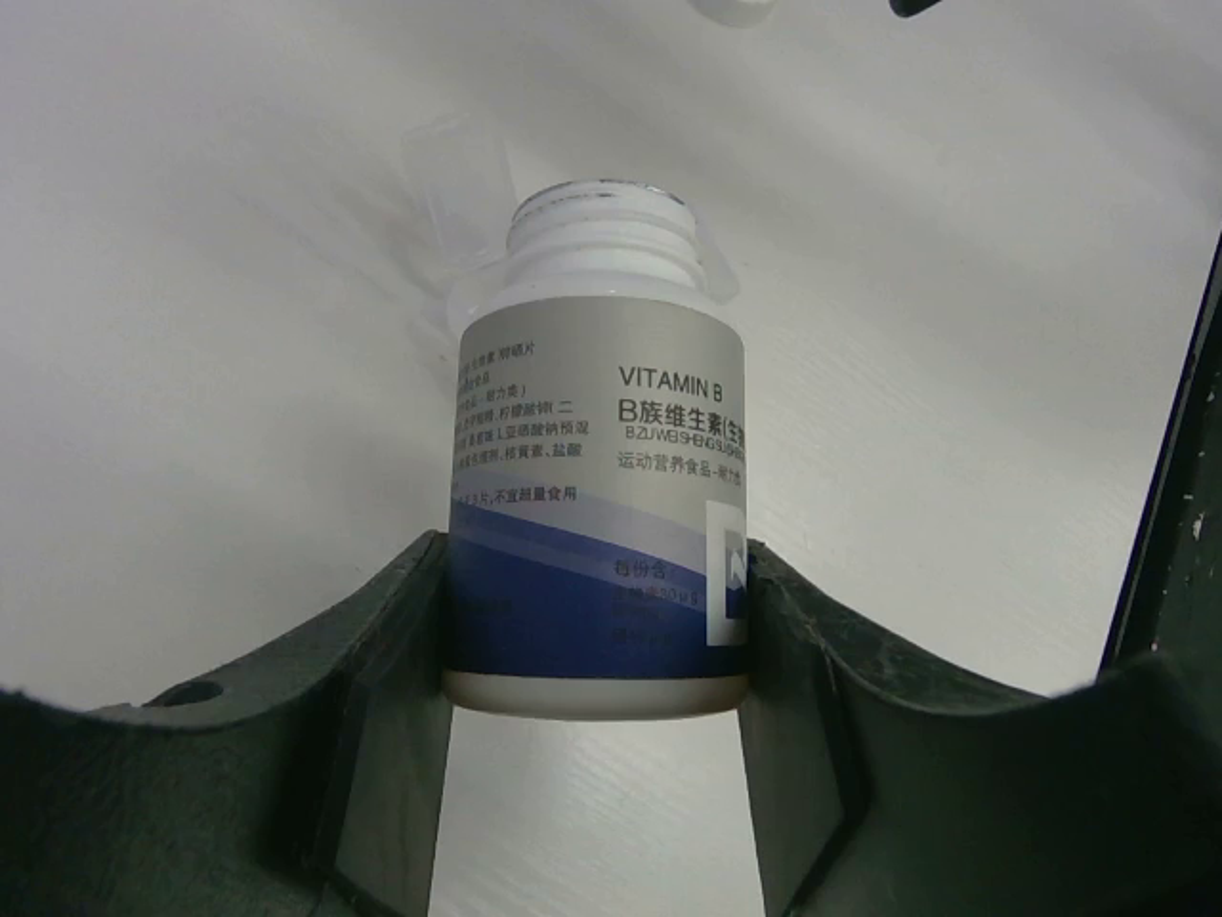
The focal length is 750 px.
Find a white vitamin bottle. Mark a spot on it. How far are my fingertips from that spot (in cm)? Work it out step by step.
Where the fingertips would meet: at (595, 554), depth ≈ 14.9 cm
White vitamin bottle: at (600, 488), depth ≈ 10.4 cm
Forward = object depth - fingertip depth = 10.4 - 14.9 = -4.5 cm
Right of the fingertips ≈ 0.2 cm
Down from the fingertips ≈ -1.5 cm
Straight-line distance = sqrt(forward^2 + right^2 + down^2) = sqrt((-4.5)^2 + 0.2^2 + (-1.5)^2) = 4.7 cm
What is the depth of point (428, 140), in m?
0.245
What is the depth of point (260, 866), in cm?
6.5
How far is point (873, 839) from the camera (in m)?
0.067
